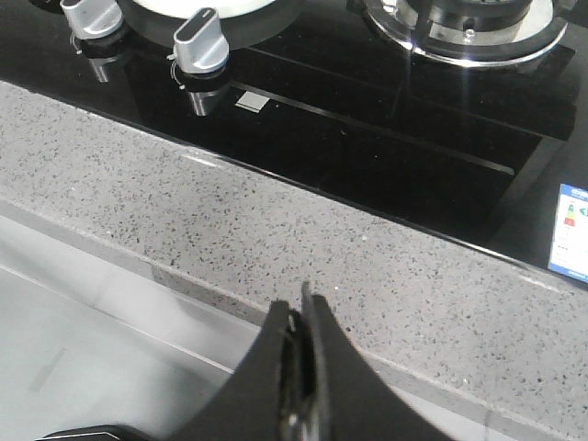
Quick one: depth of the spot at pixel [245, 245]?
28.1 cm
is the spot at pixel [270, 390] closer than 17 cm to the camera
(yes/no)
Yes
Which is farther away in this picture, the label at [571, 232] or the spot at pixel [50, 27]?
The spot at pixel [50, 27]
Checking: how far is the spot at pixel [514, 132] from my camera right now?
32.1 cm
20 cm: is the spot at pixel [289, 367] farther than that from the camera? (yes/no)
No
